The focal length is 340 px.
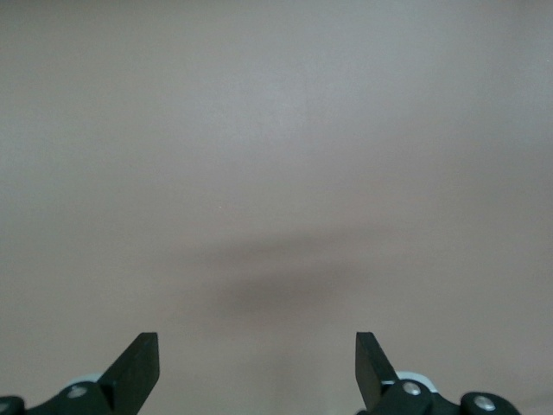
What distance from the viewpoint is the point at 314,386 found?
0.646m

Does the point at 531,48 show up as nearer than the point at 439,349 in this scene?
Yes

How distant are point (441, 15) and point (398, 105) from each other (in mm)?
156

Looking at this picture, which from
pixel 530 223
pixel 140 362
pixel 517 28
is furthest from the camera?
pixel 530 223

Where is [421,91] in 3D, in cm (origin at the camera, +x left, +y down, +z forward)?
(-24.0, -20.2, 56.1)

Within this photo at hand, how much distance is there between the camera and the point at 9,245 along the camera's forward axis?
0.605m

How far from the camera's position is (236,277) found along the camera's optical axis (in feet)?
2.015

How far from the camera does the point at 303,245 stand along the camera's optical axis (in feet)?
1.981

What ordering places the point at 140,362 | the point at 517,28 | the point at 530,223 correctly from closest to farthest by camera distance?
the point at 140,362, the point at 517,28, the point at 530,223

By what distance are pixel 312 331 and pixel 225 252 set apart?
8.71 inches

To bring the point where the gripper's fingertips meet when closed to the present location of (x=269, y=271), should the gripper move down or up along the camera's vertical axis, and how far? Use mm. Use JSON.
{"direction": "down", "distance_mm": 48}

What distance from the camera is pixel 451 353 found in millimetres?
633

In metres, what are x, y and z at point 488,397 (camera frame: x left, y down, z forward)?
(-0.061, 0.055, 0.097)

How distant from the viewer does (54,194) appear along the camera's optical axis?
59.1 cm

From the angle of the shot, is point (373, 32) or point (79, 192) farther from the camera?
point (79, 192)

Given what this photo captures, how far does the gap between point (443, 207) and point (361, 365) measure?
520 millimetres

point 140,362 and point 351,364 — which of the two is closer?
point 140,362

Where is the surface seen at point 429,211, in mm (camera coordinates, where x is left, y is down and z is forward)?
(-266, 0, 593)

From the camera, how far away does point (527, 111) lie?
56.6 centimetres

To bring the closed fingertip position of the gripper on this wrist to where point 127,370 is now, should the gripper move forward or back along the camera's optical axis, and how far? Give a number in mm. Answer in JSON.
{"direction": "back", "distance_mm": 45}

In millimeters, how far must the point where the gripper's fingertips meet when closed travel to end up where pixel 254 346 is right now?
509

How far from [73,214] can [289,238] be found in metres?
0.390

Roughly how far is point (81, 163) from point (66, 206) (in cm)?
8.3

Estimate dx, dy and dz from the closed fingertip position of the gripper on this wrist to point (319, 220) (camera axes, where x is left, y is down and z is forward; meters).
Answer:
(-0.081, -0.047, 0.432)

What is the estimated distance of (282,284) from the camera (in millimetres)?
615

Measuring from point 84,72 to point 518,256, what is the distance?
0.829m

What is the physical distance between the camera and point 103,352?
0.637 meters
